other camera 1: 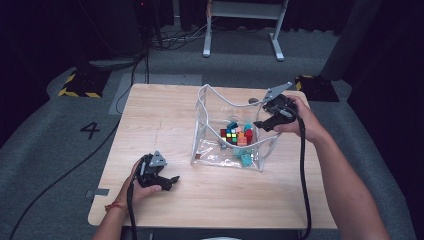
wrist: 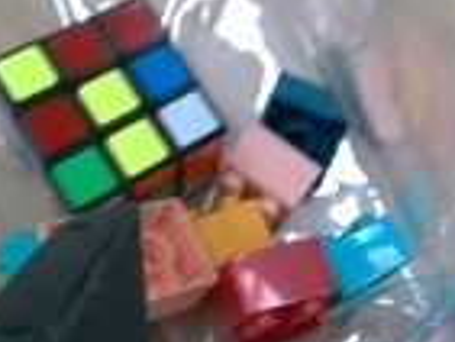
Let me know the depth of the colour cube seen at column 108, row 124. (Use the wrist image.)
0.221 meters
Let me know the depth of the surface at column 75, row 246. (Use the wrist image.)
0.088 meters
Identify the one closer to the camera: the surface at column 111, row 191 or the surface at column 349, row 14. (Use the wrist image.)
the surface at column 111, row 191
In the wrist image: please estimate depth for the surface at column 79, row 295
0.077 meters
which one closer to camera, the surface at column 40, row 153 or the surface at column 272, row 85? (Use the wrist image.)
the surface at column 40, row 153
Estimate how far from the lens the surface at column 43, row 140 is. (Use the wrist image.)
0.216 meters
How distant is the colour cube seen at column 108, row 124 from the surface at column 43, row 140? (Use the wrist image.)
0.019 meters
